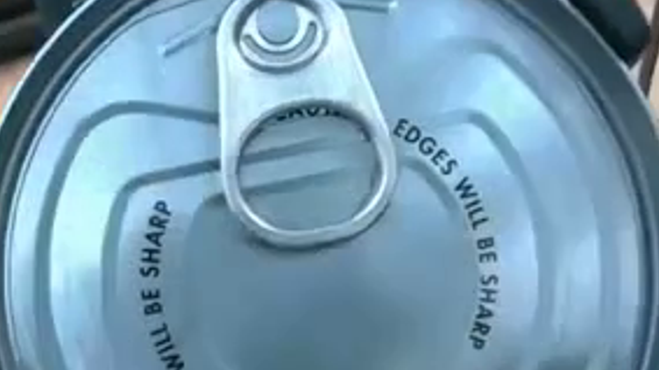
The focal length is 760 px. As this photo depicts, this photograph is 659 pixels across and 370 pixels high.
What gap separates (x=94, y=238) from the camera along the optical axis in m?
0.09

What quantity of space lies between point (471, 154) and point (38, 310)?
2.24 inches

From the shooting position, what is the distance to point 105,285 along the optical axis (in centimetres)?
9.0

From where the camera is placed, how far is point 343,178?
94mm

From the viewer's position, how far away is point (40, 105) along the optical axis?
95mm

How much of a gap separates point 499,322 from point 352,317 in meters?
0.02

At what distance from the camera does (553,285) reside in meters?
0.09

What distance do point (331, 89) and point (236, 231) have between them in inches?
0.82

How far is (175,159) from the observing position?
95 millimetres

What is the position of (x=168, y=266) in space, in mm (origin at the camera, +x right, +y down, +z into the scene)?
(-20, 10, 91)

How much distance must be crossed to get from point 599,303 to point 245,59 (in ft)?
0.17

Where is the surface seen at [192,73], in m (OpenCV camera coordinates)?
(-0.018, -0.014, 0.097)

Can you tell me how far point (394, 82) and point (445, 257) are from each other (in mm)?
23

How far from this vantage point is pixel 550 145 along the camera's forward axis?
98mm

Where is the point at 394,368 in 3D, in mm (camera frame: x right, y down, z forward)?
(8, 22, 90)

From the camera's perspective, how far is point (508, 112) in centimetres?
9.8

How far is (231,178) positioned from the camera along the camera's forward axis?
0.304ft

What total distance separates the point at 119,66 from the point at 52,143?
0.01 meters
